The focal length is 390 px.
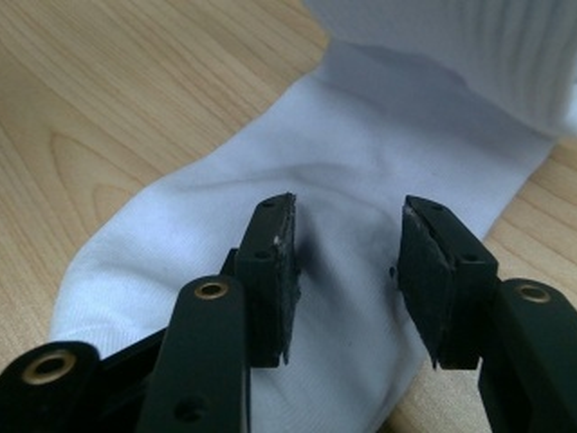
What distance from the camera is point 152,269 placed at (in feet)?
0.322

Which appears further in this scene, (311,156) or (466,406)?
(311,156)

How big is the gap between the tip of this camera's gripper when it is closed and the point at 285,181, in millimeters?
24

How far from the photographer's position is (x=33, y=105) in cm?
15.0

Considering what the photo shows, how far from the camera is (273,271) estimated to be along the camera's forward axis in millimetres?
71

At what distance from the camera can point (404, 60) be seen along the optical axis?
132 millimetres

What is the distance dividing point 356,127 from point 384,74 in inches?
1.07

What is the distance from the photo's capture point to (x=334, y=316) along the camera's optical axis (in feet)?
0.297

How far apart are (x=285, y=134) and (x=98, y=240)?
6.2 centimetres

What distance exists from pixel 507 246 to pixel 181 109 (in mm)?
120

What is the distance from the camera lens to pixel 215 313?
63mm

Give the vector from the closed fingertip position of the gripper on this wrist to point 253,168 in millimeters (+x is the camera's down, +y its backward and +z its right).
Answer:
(-21, -6, -27)

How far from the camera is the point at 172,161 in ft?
0.439

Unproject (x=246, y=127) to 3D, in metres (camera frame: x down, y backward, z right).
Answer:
(-0.031, -0.140, -0.015)

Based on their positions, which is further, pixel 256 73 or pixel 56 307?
pixel 256 73

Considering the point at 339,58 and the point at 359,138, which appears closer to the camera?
the point at 359,138

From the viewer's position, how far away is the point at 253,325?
7.2cm

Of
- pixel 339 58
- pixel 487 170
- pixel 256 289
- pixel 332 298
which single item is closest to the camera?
pixel 256 289

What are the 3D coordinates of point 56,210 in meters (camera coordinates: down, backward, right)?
(-0.002, -0.126, -0.071)

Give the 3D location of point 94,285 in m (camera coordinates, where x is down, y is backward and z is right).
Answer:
(0.016, -0.095, -0.045)

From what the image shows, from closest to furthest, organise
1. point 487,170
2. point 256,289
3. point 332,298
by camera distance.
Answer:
point 256,289 < point 332,298 < point 487,170

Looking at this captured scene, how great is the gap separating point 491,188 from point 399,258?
0.042 metres

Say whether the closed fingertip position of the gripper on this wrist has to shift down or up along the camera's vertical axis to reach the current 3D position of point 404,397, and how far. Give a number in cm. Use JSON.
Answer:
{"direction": "down", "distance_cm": 3.5}

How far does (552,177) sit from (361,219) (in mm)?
73

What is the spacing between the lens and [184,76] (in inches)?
6.11

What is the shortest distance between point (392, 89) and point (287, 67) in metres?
0.046

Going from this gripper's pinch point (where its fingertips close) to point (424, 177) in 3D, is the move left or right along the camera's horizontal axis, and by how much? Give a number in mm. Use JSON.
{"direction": "right", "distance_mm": 22}
